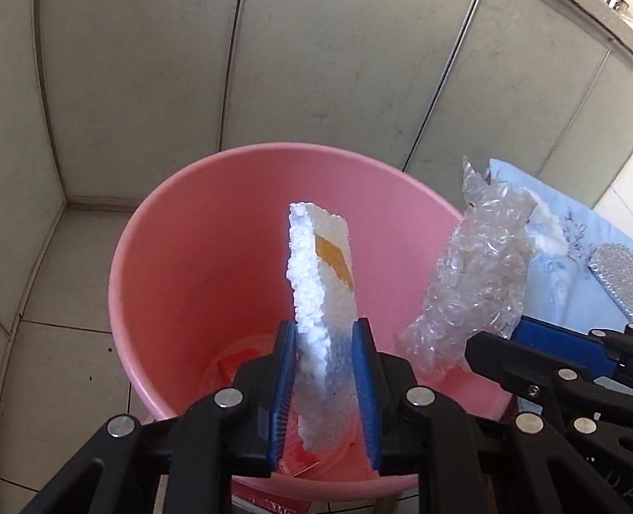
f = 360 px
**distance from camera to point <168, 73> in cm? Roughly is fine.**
52 centimeters

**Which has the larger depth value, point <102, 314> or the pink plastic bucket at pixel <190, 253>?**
point <102, 314>

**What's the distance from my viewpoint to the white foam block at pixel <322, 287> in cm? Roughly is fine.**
13 centimeters

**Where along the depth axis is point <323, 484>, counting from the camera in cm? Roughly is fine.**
11 centimeters

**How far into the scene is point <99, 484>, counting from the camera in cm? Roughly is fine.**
5 centimeters

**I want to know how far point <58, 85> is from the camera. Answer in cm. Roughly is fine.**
48 centimeters

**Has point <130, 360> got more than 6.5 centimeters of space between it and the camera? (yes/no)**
yes

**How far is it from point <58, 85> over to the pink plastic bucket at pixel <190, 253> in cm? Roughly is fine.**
57 centimeters

